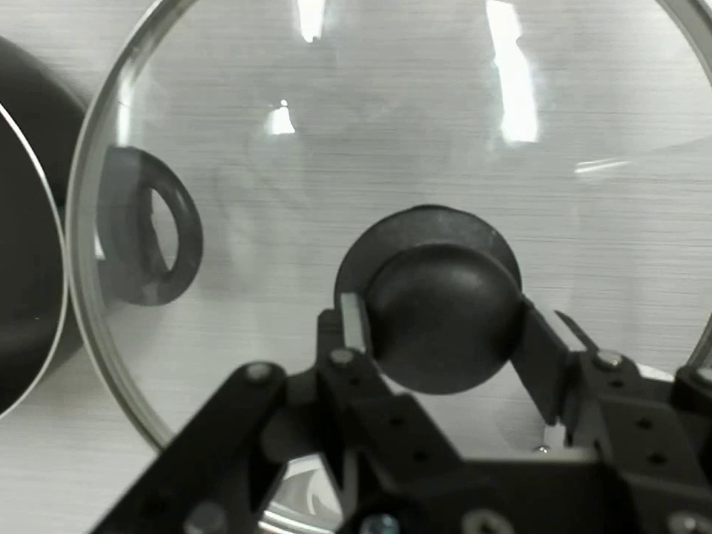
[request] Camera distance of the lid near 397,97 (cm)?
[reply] Around 33.8 centimeters.
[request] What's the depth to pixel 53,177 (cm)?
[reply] Around 26.5 centimeters.
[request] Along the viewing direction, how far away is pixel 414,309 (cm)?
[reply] Around 14.8 centimeters.
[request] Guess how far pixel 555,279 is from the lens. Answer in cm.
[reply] Around 36.6 centimeters.
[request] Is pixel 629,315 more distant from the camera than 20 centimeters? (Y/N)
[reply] Y.
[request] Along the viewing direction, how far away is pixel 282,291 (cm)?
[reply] Around 38.3 centimeters.
